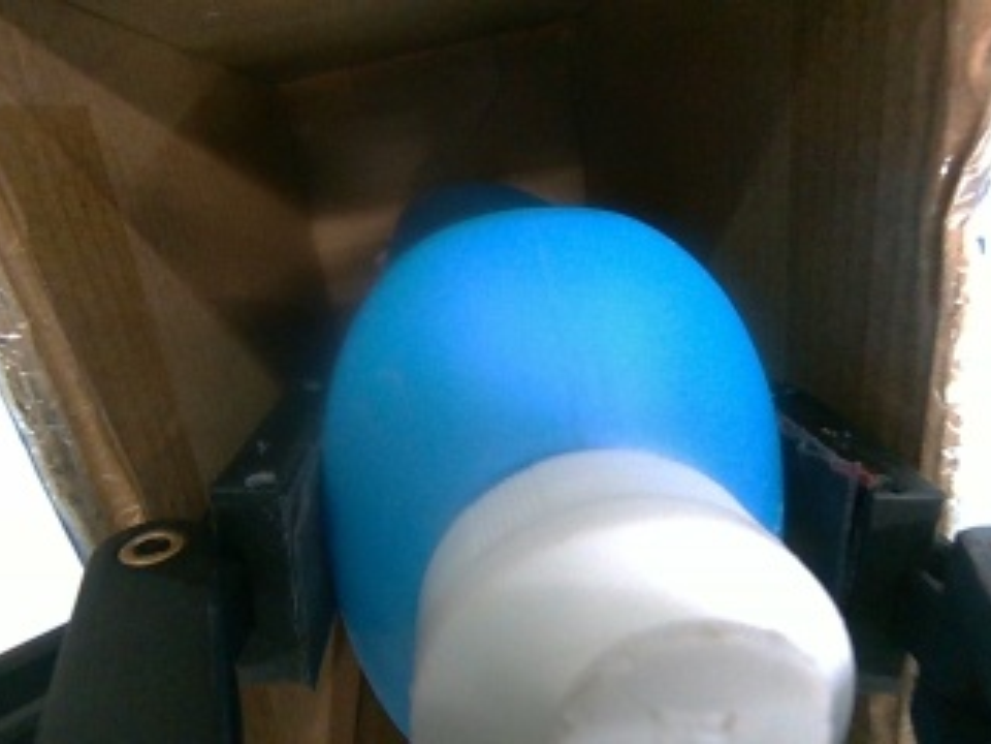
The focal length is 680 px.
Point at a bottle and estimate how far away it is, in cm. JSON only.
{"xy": [583, 602], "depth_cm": 5.0}
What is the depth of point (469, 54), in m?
0.227
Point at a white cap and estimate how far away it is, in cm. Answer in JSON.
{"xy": [630, 621], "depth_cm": 4.9}
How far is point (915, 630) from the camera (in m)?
0.073
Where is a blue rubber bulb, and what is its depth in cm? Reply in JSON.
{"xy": [546, 339], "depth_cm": 7.3}
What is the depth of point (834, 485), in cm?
7.7
